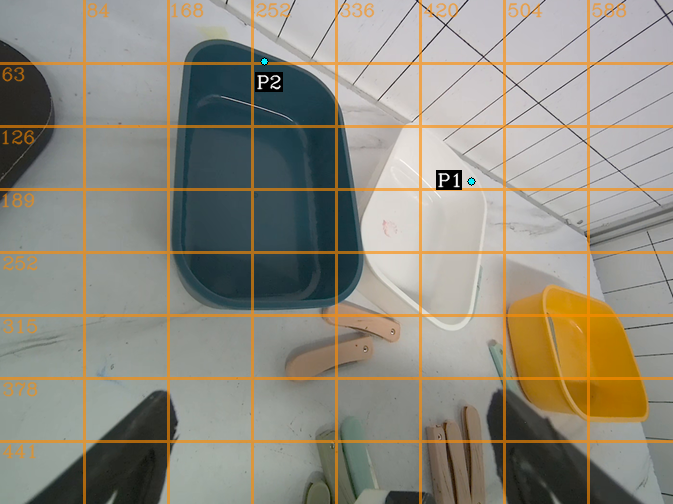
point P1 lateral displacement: right by 21.4cm
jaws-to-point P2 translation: left by 6.1cm; up by 7.5cm; forward by 30.5cm
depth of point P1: 47.2cm
